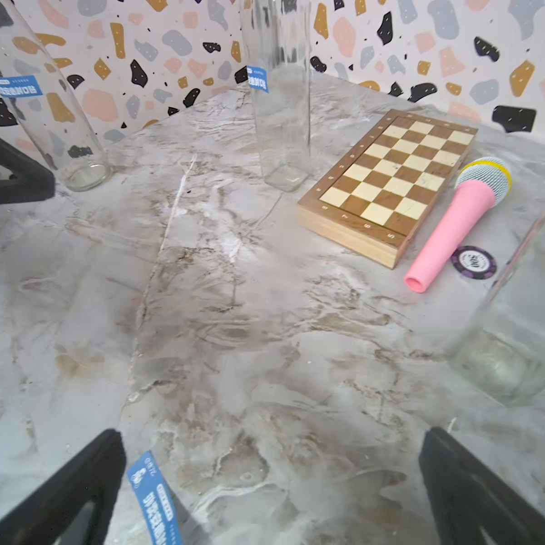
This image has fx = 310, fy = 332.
Find the depth of the chessboard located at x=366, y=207. Answer: ~328 millimetres
how far in front of the tool tip is the blue label located at x=145, y=475, along the approach Answer: ~74 millimetres
In this wrist-cam shot, is the blue label located at x=145, y=475 on the left or the right side of the fingers? Answer: left
What lateral offset separates the chessboard from the gripper's fingertips? Answer: 97 millimetres right
To aim straight at the blue label located at x=145, y=475, how far up or down in the gripper's own frame should the gripper travel? Answer: 136 millimetres down
